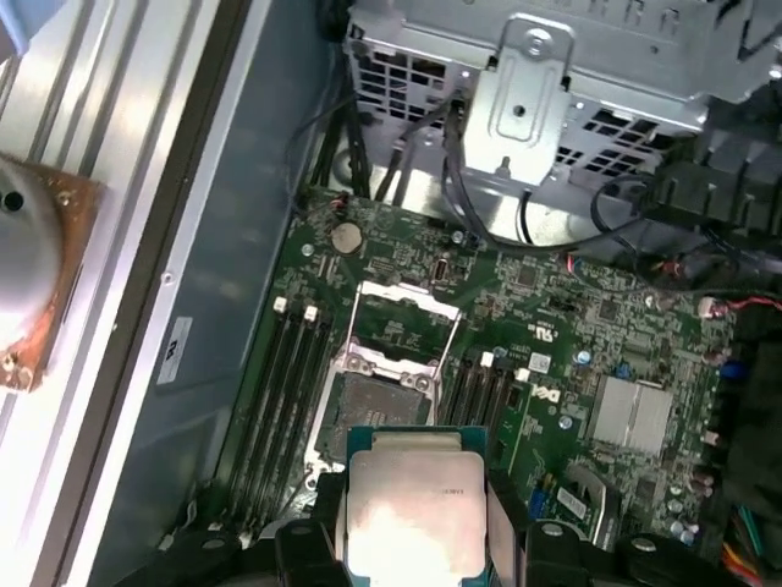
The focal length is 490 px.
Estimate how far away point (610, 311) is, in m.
0.321
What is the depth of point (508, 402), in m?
0.304
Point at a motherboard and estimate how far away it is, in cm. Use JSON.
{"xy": [395, 323], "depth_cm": 32.2}
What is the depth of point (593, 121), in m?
0.271
